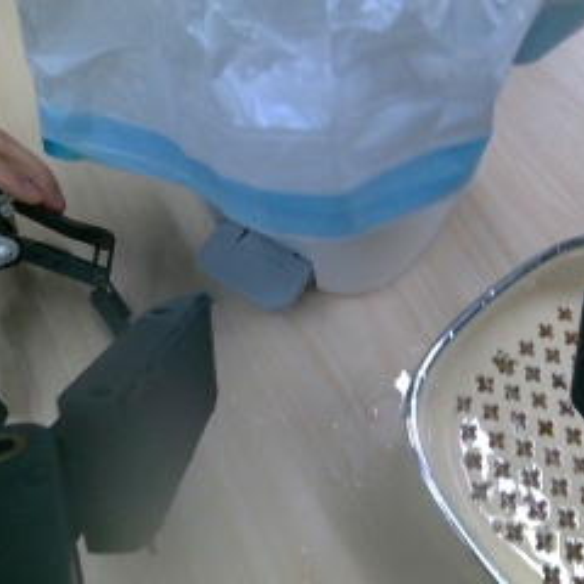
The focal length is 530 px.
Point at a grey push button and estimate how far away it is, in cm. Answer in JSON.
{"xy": [244, 261], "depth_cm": 32.6}
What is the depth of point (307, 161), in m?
0.153
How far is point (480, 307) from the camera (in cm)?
20.9
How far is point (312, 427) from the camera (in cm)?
31.5
